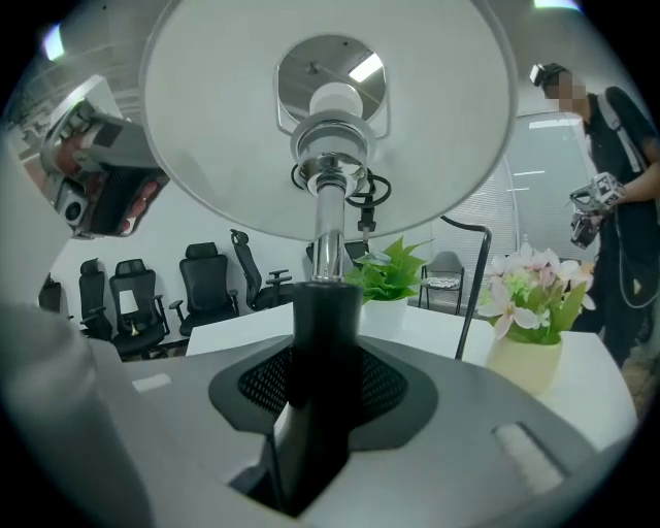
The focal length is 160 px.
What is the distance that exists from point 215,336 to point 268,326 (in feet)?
0.49

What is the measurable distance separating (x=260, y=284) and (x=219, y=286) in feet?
1.42

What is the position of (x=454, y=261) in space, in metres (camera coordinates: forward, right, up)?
(1.582, 1.494, -0.015)

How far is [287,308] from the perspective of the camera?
523 mm

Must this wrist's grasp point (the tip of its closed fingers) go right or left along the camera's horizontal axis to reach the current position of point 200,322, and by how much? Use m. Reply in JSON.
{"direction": "left", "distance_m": 1.096}

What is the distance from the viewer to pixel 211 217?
145.7 centimetres

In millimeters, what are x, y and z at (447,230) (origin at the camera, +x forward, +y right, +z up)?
(1717, 1512, 383)

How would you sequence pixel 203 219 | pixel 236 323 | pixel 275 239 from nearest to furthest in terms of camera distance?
pixel 236 323 → pixel 203 219 → pixel 275 239

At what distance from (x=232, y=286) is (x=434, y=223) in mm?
2645

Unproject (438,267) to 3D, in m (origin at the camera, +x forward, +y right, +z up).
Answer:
(1.717, 1.363, -0.093)

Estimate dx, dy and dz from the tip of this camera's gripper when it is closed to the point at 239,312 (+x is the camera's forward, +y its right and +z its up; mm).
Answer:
(1527, -1048, -568)

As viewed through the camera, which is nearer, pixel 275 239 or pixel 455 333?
pixel 455 333

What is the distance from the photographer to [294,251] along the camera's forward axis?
6.824ft

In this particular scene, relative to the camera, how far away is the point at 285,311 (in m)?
0.49

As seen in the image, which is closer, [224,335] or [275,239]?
[224,335]

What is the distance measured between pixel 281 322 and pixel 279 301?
3.353 ft

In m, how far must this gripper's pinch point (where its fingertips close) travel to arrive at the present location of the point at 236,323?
0.44

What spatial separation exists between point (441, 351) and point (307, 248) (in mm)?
2012

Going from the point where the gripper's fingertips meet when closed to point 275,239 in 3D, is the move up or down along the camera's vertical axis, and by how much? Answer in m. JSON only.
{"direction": "up", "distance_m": 0.315}

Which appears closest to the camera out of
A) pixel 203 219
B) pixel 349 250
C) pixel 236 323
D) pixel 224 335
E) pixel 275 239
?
pixel 224 335

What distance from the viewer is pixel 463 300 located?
1.60 meters

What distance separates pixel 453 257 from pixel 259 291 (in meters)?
2.29

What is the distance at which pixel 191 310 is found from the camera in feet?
3.96

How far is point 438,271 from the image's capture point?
1.71 metres

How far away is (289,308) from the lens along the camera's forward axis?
0.52 metres

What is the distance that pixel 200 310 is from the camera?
4.075 feet

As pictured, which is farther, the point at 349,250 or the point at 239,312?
the point at 349,250
